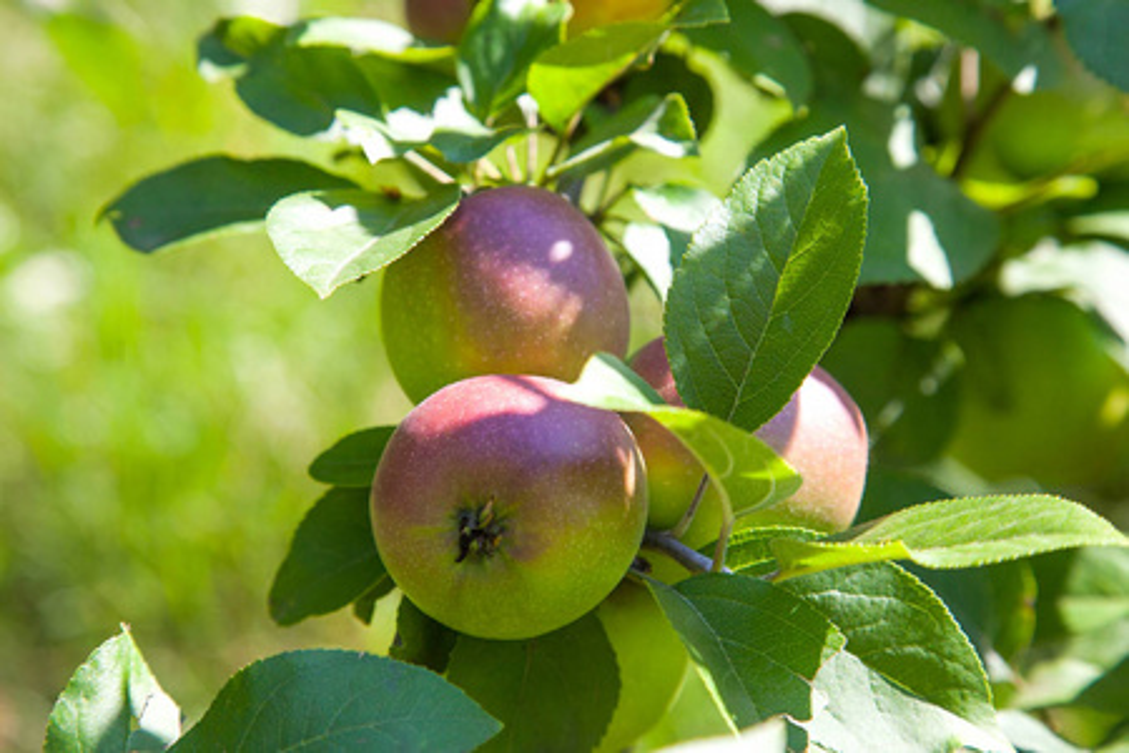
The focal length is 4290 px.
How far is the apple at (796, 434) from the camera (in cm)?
108.4
